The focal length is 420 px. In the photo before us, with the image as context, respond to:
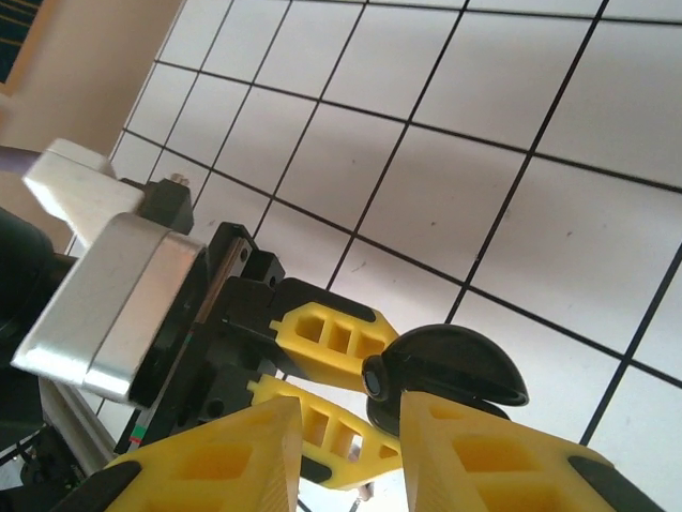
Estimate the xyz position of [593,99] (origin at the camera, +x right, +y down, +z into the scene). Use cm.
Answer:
(16.4, -10.2, 27.4)

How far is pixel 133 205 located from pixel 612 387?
0.26m

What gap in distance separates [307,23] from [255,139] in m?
0.13

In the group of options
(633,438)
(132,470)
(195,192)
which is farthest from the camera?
(195,192)

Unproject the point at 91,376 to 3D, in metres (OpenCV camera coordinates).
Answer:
(-0.054, 0.026, 0.091)

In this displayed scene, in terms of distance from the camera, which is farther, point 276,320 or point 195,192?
point 195,192

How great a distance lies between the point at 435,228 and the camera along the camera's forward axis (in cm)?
30.9

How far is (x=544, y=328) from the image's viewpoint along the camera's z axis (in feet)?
0.85

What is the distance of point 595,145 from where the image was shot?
10.52 inches

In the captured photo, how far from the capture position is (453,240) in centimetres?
30.0

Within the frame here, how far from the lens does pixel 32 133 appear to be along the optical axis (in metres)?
0.55

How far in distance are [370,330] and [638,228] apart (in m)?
0.19

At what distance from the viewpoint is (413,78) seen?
1.142ft

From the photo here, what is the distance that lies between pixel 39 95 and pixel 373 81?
45.6cm

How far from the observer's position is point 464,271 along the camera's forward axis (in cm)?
29.2

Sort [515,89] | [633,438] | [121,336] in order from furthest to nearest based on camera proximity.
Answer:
[515,89] > [633,438] > [121,336]

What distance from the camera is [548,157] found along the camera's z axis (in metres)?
0.28

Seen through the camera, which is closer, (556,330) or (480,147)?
(556,330)

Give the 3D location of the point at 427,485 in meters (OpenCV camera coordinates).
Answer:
(0.014, 0.036, 0.065)

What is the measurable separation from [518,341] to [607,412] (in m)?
0.06

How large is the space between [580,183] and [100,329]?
0.28m

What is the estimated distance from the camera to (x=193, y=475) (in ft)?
0.22

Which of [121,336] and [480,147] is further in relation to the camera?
[480,147]
